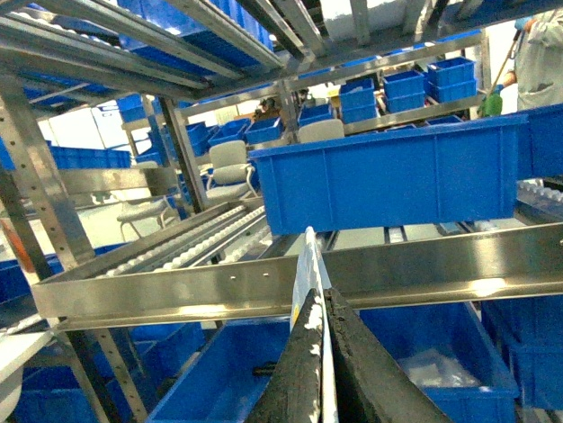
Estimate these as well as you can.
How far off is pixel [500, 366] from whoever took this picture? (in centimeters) 77.0 cm
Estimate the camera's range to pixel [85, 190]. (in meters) 0.954 m
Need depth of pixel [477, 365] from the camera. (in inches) 36.2 in
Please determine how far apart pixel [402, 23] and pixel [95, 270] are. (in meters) 1.075 m
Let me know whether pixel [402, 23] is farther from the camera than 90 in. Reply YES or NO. NO
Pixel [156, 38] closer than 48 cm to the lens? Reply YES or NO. NO
